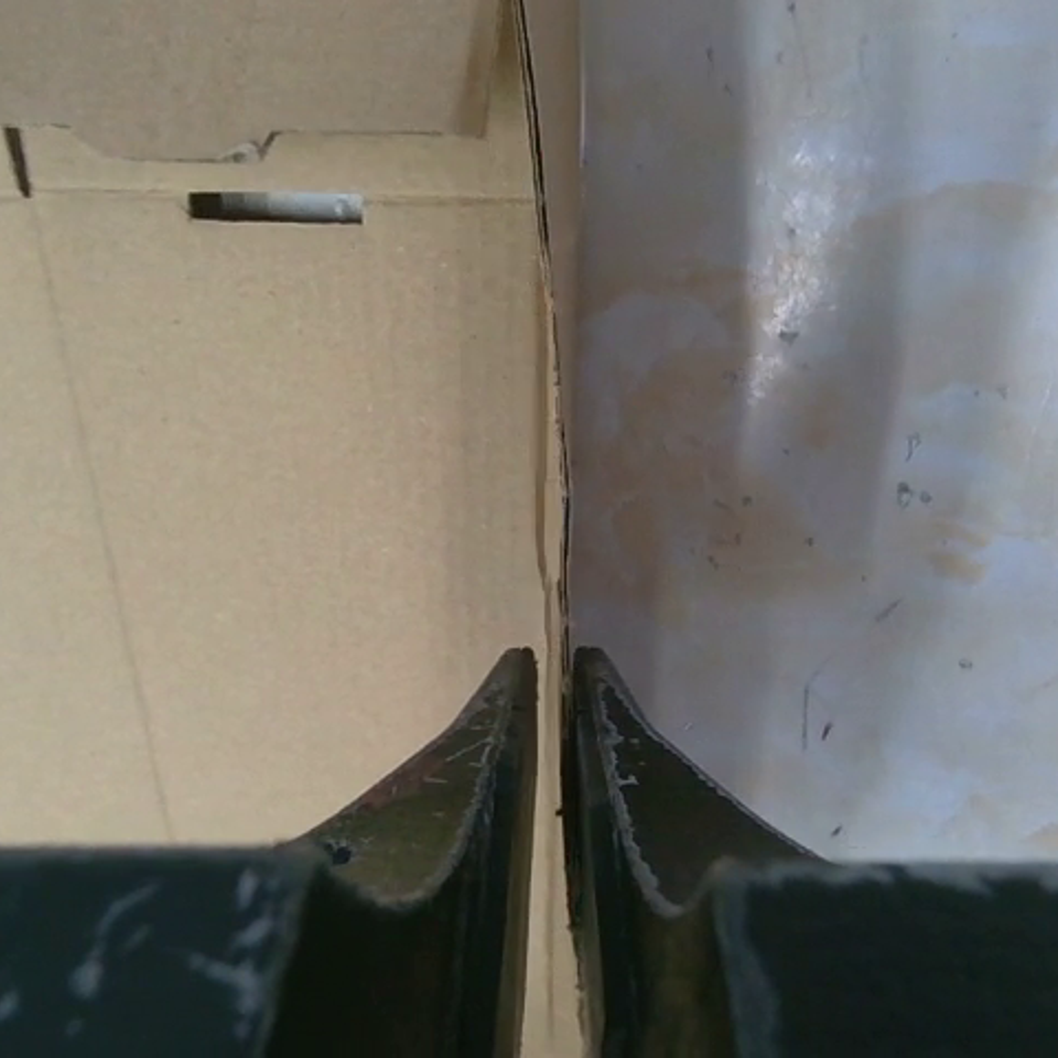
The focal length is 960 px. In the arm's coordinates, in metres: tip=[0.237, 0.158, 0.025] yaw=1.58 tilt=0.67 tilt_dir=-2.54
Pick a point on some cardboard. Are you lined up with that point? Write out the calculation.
Cardboard: pixel (173, 82)
Where the gripper would land if lowered vertically: (590, 632)
Gap right in the picture ≈ -0.069 m
Gap up in the picture ≈ 0.087 m
Picture right, in the arm's axes = (cos(yaw), sin(yaw)) = (cos(1.58), sin(1.58)) = (-0.009, 1.000)
Picture up, in the arm's axes = (-sin(yaw), cos(yaw)) = (-1.000, -0.009)
Move = gap right × picture right + gap up × picture up = -0.069 × (-0.009, 1.000) + 0.087 × (-1.000, -0.009) = (-0.086, -0.070) m
Goal = tip + move = (0.237, 0.158) + (-0.086, -0.070) = (0.151, 0.088) m
Distance to move = √((-0.086)² + (-0.070)²) = 0.111 m
Lined up (within 0.02 m)? 0.111 ≥ 0.02, so no
